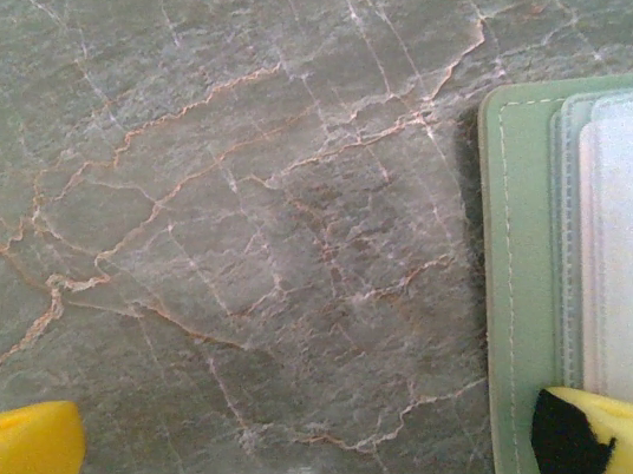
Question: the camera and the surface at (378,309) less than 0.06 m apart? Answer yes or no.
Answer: No.

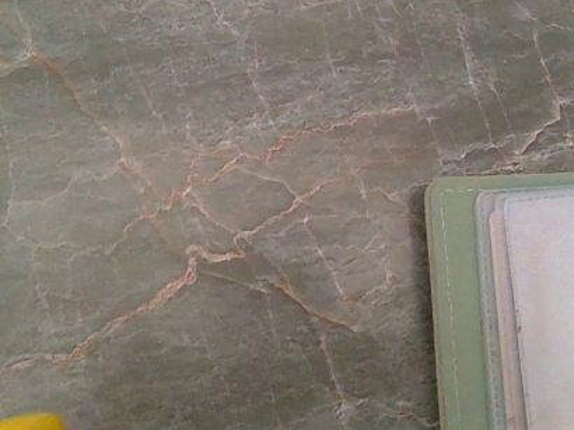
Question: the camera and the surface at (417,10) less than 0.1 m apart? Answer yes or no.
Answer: No.

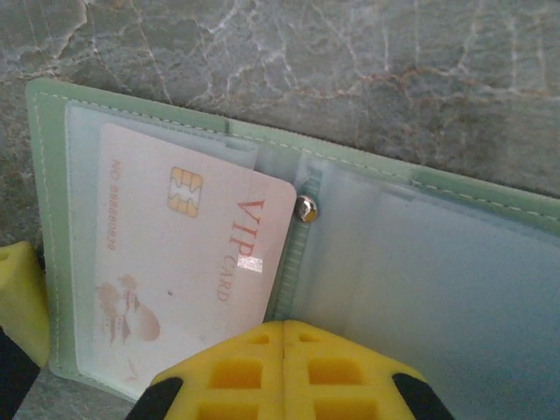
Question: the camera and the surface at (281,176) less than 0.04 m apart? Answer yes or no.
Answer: No.

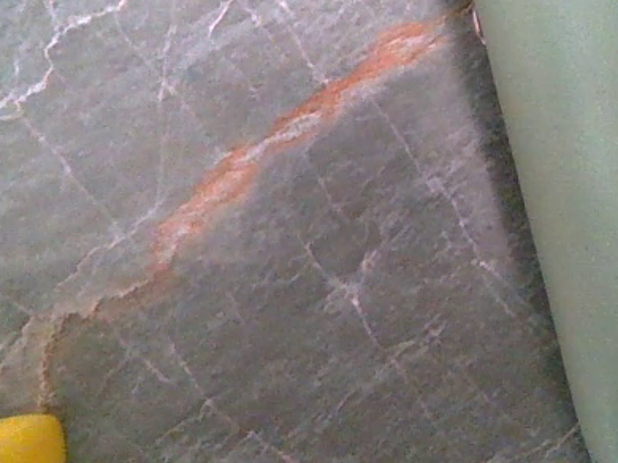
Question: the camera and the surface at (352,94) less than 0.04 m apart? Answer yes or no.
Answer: No.

